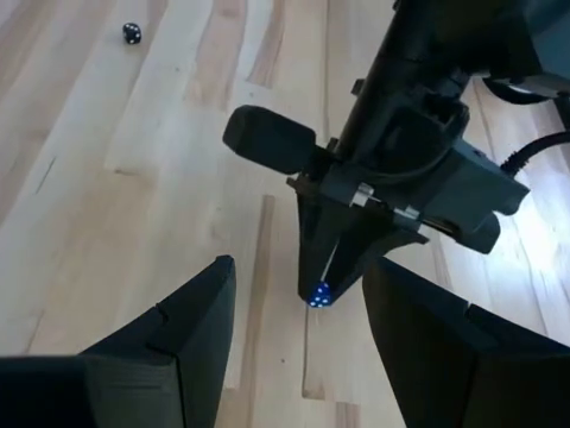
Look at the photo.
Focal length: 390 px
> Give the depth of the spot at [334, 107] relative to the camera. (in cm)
~41.2 cm
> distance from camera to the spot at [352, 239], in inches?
~9.7 in
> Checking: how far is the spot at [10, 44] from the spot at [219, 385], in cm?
~37.5 cm
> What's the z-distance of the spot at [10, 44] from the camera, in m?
~0.324 m
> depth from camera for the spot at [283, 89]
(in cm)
~40.1 cm
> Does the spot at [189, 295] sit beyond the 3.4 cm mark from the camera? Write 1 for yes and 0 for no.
1
